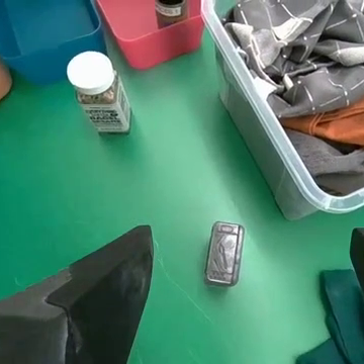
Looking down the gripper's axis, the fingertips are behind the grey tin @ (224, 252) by 0.171 m.
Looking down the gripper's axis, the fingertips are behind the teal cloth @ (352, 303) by 0.194 m.
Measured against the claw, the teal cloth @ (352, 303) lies right.
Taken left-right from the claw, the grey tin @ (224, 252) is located 0.009 m left.
